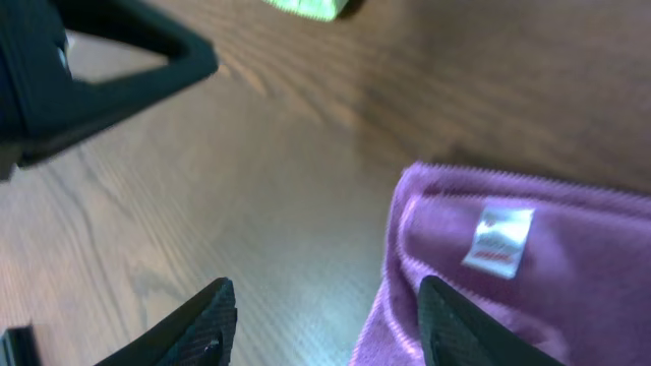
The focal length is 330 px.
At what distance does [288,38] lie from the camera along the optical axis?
29.3 cm

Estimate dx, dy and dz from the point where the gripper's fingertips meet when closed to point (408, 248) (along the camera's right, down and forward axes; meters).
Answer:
(0.044, -0.001, 0.073)

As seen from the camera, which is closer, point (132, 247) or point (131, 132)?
point (132, 247)

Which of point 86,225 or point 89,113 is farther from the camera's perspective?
point 86,225

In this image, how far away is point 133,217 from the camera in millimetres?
347

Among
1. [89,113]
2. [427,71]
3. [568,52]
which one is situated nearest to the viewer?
[89,113]

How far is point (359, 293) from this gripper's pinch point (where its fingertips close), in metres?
0.117

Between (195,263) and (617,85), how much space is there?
307 millimetres

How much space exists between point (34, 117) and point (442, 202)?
0.517ft

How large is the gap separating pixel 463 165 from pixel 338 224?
87 mm

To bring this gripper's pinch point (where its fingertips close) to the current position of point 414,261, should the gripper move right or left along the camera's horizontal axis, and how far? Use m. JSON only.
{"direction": "right", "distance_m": 0.046}

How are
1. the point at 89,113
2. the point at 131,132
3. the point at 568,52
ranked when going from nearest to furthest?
the point at 89,113, the point at 568,52, the point at 131,132

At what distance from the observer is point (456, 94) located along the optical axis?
0.670ft

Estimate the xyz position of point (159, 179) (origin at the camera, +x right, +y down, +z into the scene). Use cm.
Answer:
(-16.9, -0.2, 34.0)

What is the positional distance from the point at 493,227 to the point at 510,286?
0.028 metres

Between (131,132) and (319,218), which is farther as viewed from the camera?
(131,132)

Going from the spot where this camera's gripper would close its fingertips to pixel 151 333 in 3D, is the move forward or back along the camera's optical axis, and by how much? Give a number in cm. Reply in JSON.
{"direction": "back", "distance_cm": 2.9}

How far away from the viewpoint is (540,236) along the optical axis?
15.7 centimetres

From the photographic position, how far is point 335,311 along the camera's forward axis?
0.209 meters

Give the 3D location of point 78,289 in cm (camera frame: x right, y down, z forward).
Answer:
(-27.5, 12.2, 36.8)

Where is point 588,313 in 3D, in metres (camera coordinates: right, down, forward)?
(0.121, 0.060, 0.148)

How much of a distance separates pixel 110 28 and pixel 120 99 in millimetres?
40

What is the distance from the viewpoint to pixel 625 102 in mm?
160

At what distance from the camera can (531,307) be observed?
0.154 m

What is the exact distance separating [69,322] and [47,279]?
9.0 cm

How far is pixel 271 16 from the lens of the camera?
0.313m

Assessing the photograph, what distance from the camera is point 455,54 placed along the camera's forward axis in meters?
0.211
